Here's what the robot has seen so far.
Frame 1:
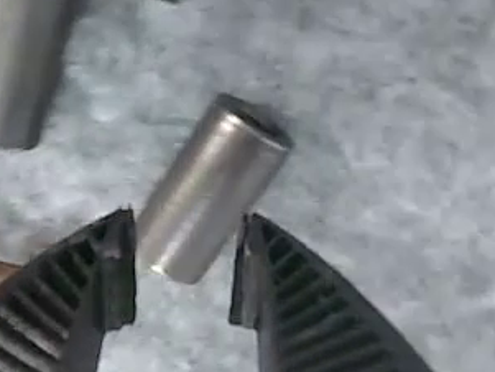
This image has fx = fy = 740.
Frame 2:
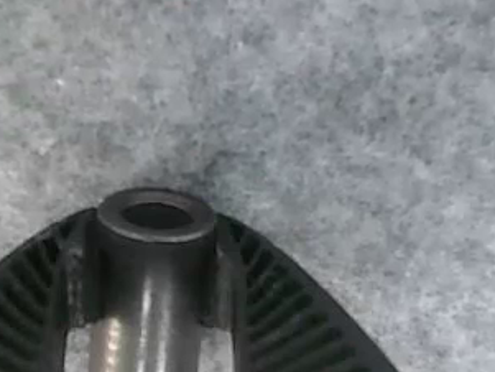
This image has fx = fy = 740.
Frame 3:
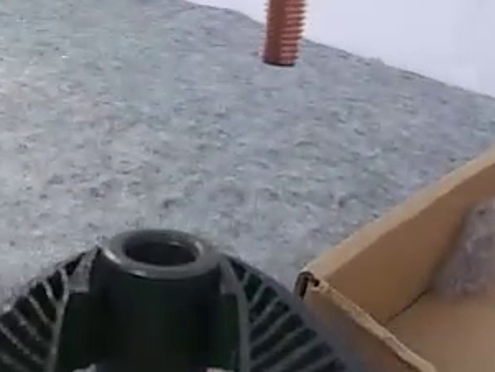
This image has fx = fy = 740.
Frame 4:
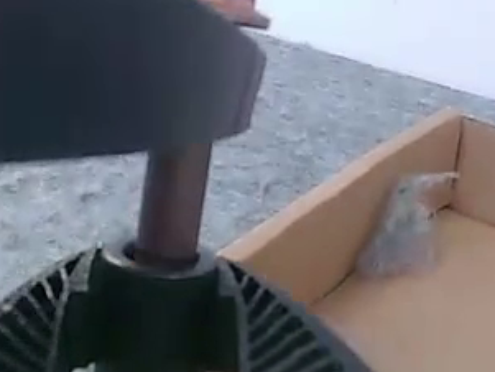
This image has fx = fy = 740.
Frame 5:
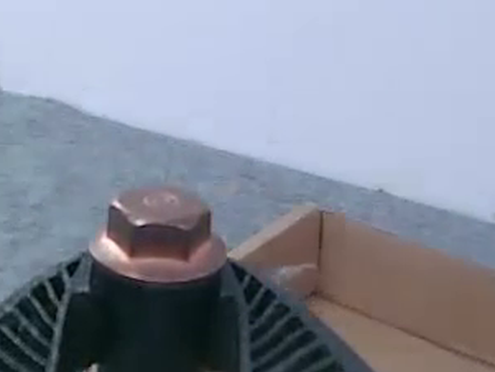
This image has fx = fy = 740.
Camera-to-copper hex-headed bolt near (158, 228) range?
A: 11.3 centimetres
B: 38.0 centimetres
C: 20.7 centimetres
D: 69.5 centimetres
A
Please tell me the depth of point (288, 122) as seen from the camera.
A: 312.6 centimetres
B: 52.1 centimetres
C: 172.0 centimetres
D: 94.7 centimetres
B
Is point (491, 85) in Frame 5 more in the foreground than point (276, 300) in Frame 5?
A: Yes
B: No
B
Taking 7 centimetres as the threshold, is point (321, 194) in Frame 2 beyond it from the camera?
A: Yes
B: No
A
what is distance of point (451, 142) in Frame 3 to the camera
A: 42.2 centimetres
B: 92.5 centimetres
A
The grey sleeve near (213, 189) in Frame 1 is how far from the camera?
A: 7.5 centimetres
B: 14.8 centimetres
B
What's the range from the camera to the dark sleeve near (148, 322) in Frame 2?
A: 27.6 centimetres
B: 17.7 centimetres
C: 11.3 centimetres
C
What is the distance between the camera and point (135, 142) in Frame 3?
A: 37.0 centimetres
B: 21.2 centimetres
A
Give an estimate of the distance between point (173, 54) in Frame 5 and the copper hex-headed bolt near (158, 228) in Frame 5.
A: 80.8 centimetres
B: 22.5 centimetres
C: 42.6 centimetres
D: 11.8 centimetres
C
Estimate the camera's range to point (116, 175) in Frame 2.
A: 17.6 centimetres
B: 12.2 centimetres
B
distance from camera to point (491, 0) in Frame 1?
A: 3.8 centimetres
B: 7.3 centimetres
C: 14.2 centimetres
C
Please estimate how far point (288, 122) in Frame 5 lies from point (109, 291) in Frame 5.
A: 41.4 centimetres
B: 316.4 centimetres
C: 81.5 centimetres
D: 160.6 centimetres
A
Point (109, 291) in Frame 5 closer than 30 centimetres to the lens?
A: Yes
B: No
A
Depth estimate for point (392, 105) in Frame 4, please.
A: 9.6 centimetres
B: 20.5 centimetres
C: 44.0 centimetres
C
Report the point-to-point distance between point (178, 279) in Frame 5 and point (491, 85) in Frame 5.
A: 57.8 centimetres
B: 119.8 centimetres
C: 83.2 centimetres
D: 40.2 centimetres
D
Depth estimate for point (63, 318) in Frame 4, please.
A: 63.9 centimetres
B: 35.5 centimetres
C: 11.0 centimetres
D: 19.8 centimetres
C
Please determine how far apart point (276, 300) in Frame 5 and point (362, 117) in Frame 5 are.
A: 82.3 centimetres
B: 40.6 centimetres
B
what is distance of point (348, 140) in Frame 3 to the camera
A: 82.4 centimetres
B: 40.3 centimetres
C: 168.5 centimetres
B
